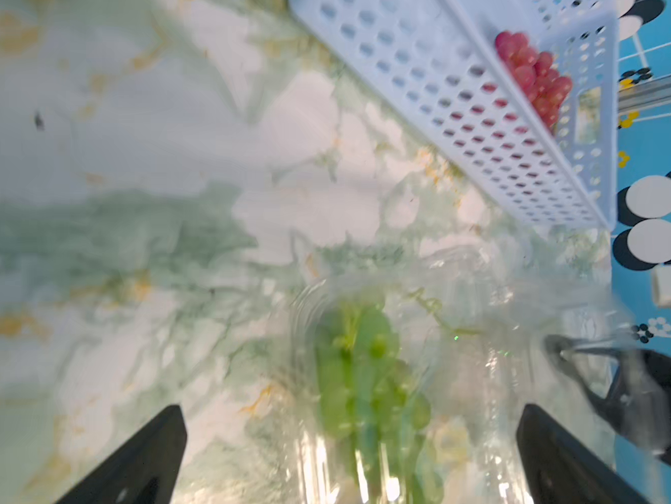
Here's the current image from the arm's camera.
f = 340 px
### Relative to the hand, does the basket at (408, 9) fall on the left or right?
right

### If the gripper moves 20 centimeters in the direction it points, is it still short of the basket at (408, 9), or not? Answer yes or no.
no

